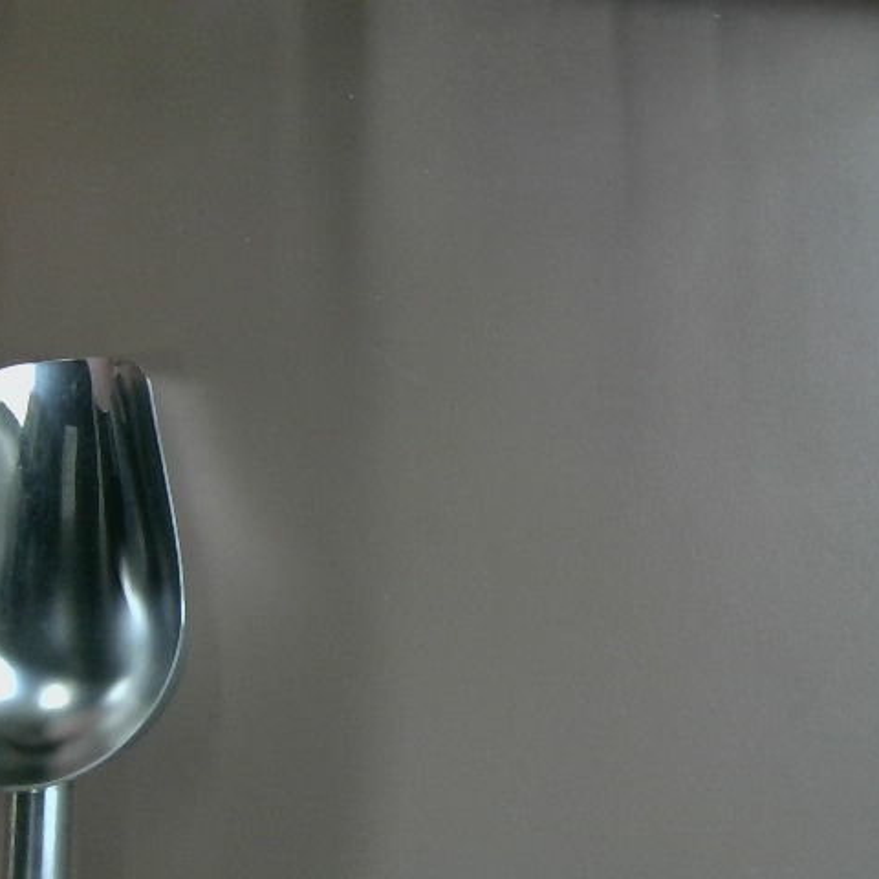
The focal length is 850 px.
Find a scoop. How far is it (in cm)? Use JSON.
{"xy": [72, 586], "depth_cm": 28.9}
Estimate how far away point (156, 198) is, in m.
0.32
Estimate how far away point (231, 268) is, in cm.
31.9
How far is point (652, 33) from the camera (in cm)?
33.2
